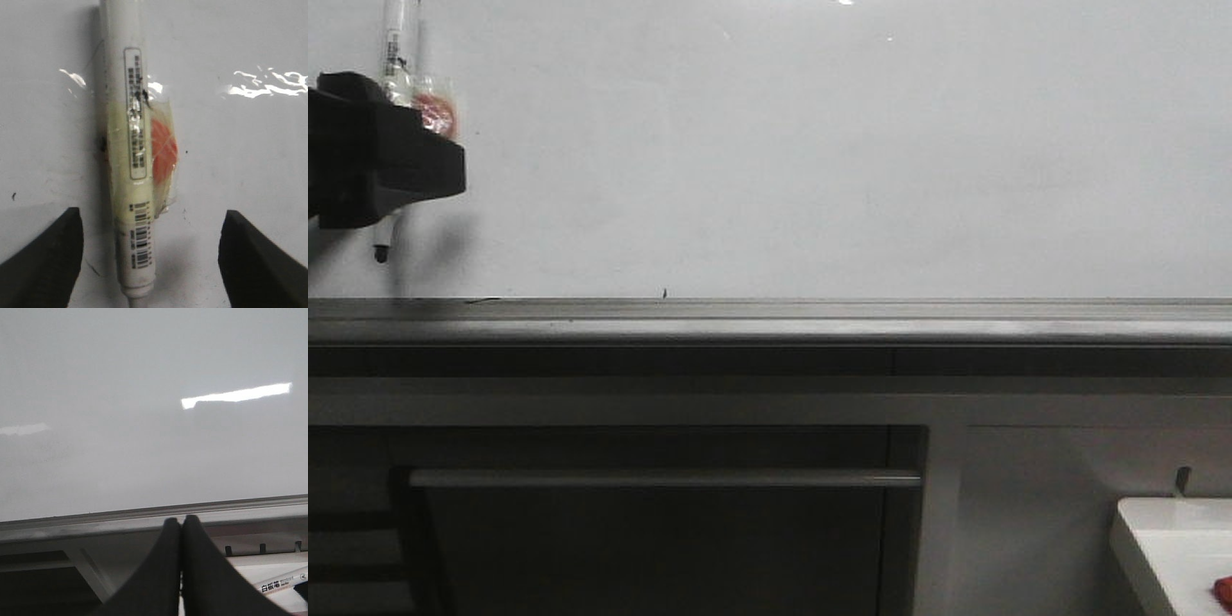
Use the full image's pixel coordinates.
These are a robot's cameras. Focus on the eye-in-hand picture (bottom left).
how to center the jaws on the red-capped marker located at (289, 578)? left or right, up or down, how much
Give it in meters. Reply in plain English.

0.130 meters right and 0.201 meters down to line up with the red-capped marker located at (289, 578).

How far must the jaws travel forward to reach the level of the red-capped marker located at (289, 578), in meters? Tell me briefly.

Close to 0.202 meters.

